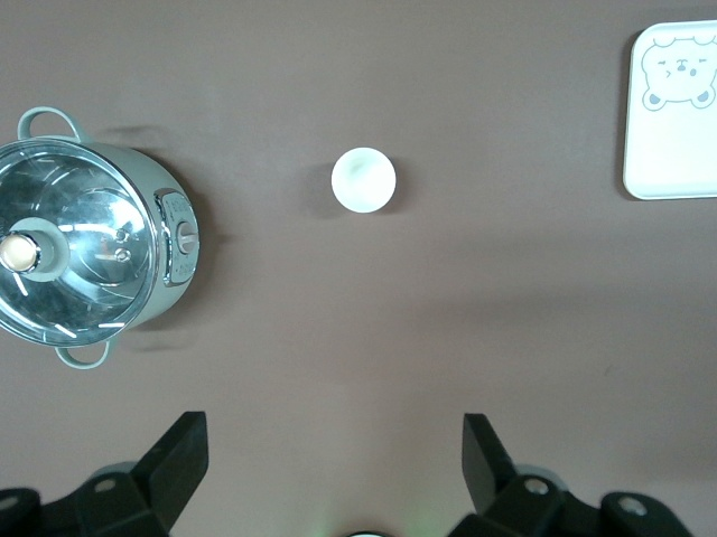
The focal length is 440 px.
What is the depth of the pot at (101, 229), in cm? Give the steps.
Real size ≈ 26.3 cm
Edges: (23, 338), (132, 150)
Apparent size = √((132 − 23)² + (338 − 150)²) = 217 px
Distance from the camera = focal length × real size ÷ apparent size = 440 × 26.3 ÷ 217 = 53.3 cm
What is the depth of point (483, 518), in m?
0.087
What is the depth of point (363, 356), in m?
0.649
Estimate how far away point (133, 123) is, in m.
0.600
